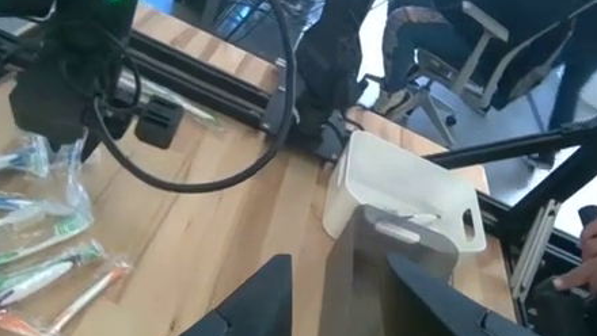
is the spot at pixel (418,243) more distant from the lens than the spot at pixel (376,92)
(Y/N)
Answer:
N.
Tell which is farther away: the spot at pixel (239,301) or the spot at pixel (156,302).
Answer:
The spot at pixel (156,302) sits farther back.
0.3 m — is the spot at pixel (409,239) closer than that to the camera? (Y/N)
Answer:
N.
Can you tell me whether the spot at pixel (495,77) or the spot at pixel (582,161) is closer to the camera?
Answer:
It's the spot at pixel (582,161).
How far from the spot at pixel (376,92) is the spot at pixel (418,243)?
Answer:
Around 2.099 m, point to point.
